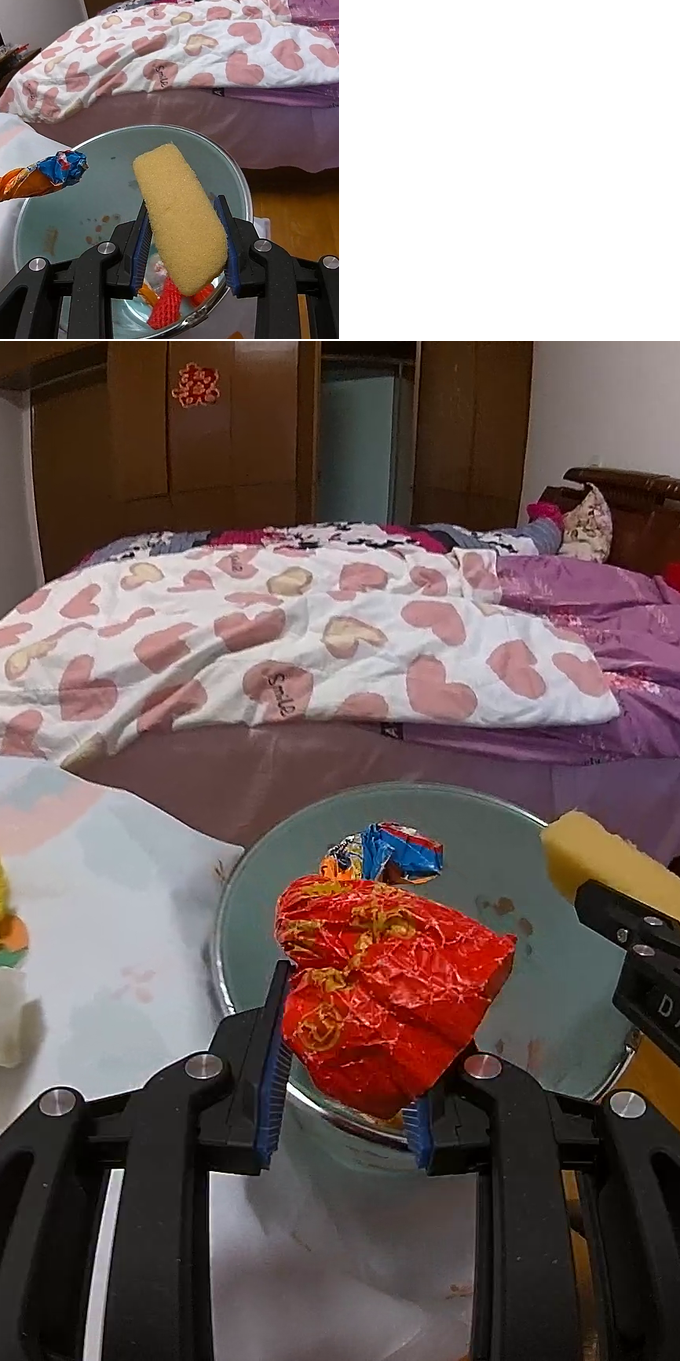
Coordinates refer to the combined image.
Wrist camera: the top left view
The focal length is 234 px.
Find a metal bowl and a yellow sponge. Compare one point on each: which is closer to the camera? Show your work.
Metal bowl: at (221, 170), depth ≈ 21.2 cm
Yellow sponge: at (180, 219), depth ≈ 9.6 cm
Depths: 9.6 < 21.2
Answer: yellow sponge
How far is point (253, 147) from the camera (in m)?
0.712
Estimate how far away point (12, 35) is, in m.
2.035
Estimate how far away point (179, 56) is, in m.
0.661
